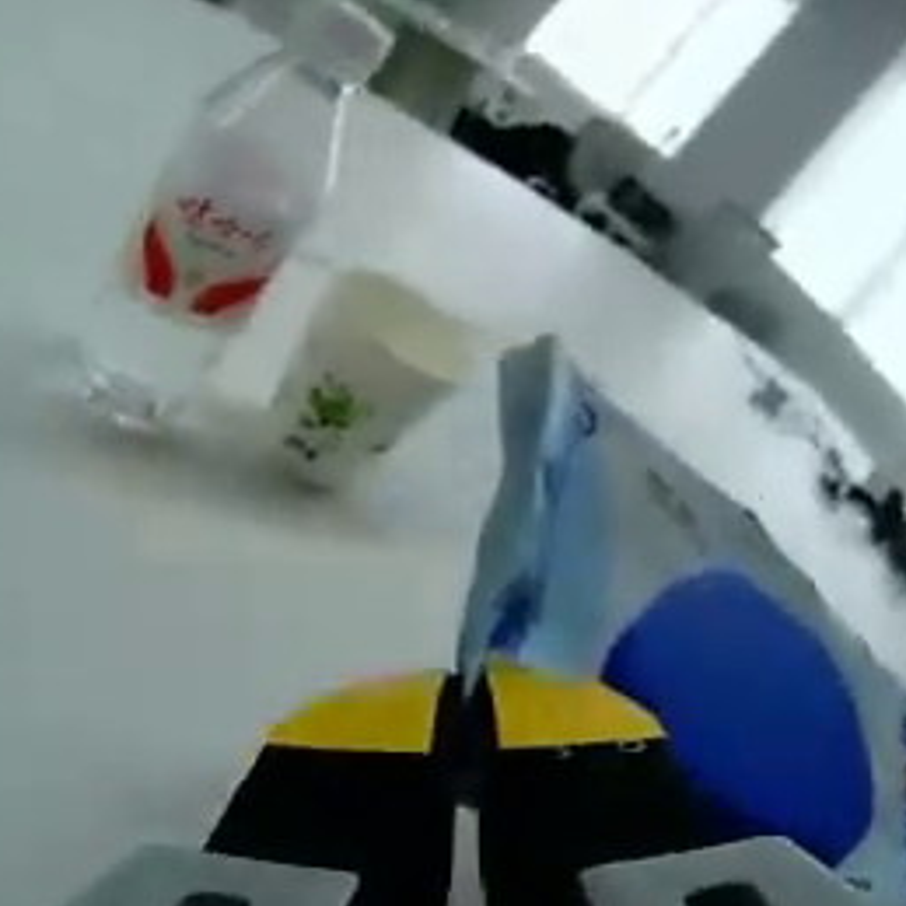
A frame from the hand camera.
What width must the gripper clear to close on the paper cup seen at (351, 369)? Measure in cm. A rough figure will do.
approximately 6 centimeters
From the image, estimate how long the paper cup seen at (351, 369) really is. Measure in cm. A rough figure will do.
approximately 10 centimeters
For this image, determine the depth of the paper cup seen at (351, 369). Measure in cm. A rough figure will do.
approximately 29 centimeters
